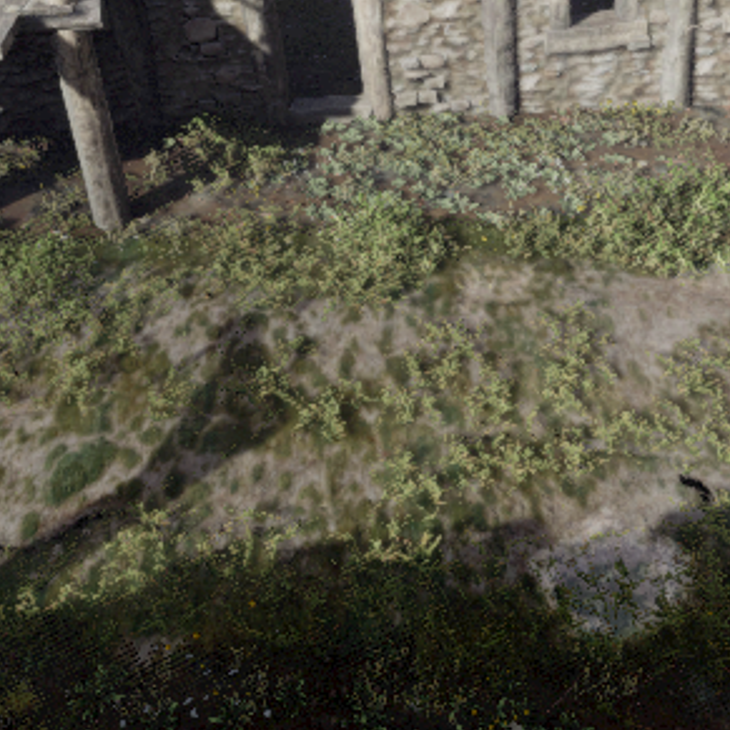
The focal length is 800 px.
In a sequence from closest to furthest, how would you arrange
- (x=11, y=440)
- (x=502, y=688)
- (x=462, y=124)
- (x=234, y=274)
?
(x=502, y=688)
(x=11, y=440)
(x=234, y=274)
(x=462, y=124)

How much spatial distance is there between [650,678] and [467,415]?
2.45 metres

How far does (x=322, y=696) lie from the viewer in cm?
597

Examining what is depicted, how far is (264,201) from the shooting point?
9.85m

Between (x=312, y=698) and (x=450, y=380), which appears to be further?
(x=450, y=380)

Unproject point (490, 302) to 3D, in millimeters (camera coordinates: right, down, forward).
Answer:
(1296, -697, 8262)

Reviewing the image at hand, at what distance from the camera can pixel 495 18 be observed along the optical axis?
10060mm

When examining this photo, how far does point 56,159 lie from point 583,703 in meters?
8.97

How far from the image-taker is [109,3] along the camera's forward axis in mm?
9842

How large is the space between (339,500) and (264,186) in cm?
483

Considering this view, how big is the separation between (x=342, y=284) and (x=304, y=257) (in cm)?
73

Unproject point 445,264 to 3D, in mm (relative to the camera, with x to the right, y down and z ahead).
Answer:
(884, -1150, 8733)

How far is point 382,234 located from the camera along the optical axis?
28.8 feet

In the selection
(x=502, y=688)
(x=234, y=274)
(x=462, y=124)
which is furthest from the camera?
(x=462, y=124)

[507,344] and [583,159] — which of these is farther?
[583,159]

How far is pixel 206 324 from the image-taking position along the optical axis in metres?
8.22

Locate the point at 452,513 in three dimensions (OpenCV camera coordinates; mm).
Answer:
(705, 1124, 6660)

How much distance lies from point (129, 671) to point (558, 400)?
4111mm

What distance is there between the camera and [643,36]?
10.3 meters

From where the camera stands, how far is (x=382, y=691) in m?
5.97

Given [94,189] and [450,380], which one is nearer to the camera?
[450,380]

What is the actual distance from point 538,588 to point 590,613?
40 cm

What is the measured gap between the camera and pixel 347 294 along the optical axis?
8.33 metres
